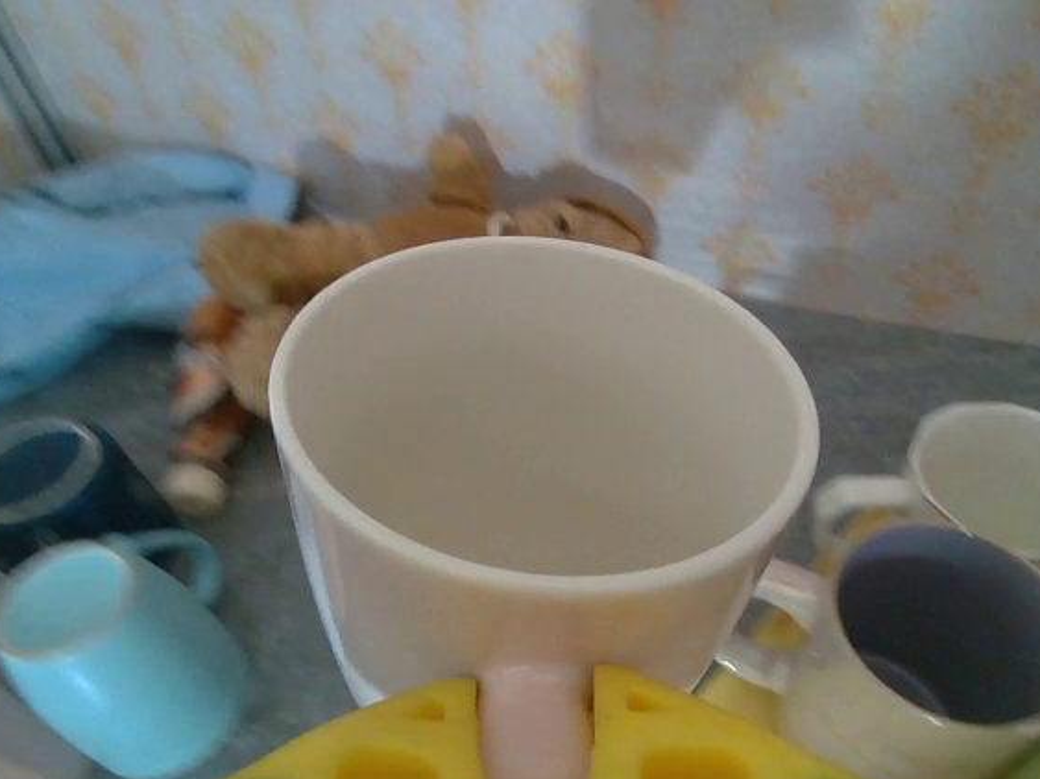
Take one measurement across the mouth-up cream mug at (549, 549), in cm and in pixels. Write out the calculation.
True size ~ 7.2 cm
Opposite edges: (270, 385), (716, 647)
Size in the image = sqrt((716 - 270)**2 + (647 - 385)**2) = 517 px
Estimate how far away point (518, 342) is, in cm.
14.4
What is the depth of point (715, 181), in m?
0.54
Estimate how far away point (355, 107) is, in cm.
60.8
